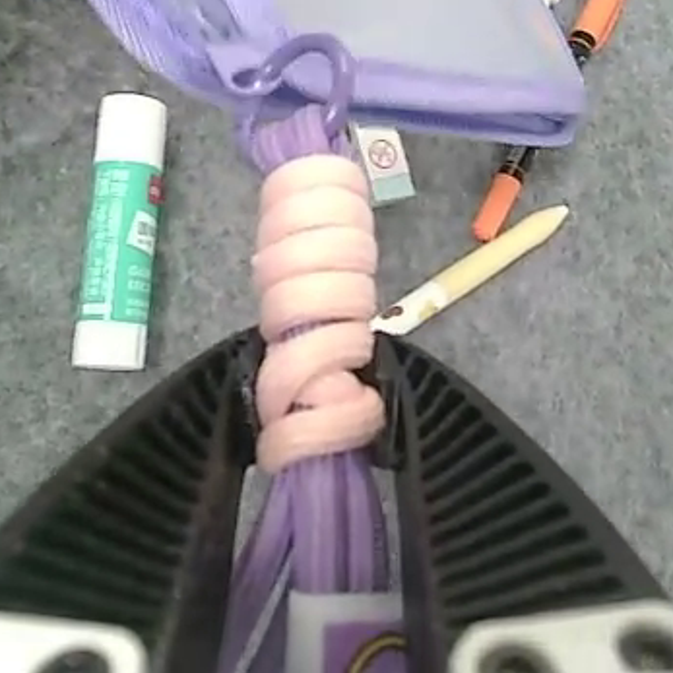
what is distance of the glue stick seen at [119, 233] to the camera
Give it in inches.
~9.8 in
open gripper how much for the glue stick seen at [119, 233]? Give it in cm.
~2.0 cm
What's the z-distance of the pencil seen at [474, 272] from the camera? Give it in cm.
~31.1 cm
